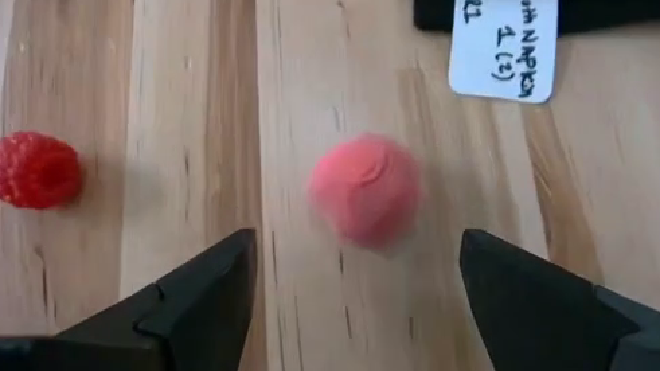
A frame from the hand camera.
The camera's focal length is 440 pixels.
For the white label at column 503, row 16 and the red raspberry at column 31, row 170, how much farther from the camera is the first? Roughly is fine.
3 centimeters
Estimate how far from the lens point column 292, row 24 is.
[1] 143 centimeters
[2] 33 centimeters
[3] 69 centimeters
[4] 16 centimeters
4
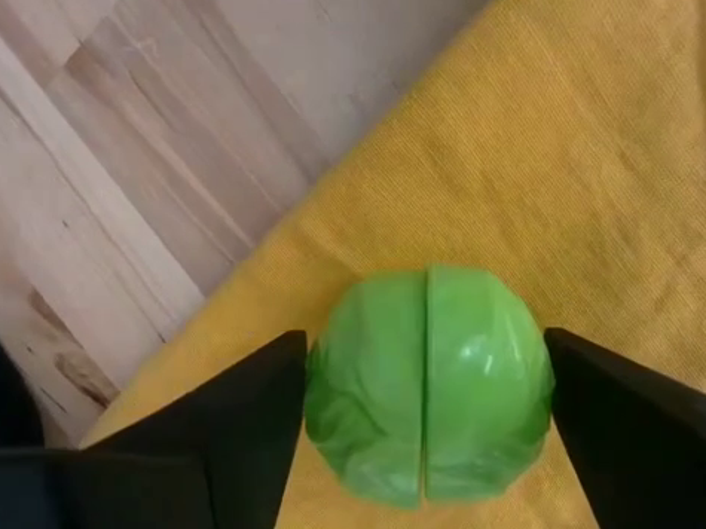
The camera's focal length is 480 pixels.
For point column 232, row 244 and point column 357, row 339, how much farther from the camera is the first?
[1] 4 centimeters
[2] 16 centimeters
[3] 2 centimeters
[4] 8 centimeters
1
Estimate how far from the lens the ball at column 324, row 391 is.
[1] 18 centimeters
[2] 9 centimeters
2
